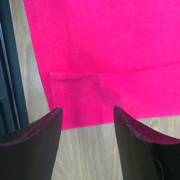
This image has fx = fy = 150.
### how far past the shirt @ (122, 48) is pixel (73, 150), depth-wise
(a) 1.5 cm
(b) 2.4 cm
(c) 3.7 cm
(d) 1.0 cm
c

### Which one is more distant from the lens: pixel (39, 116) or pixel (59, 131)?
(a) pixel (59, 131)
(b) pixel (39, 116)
b

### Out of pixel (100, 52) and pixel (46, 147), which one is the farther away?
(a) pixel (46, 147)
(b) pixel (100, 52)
b

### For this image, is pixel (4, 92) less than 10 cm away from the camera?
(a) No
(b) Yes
a

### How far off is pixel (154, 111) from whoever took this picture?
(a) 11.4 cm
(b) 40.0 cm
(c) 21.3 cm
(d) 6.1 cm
c

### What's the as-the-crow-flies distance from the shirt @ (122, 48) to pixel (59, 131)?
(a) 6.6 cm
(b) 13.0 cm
b

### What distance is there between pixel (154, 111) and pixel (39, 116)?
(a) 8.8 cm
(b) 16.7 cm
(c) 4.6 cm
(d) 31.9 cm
b

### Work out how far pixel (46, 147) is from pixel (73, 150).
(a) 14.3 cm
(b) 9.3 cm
a

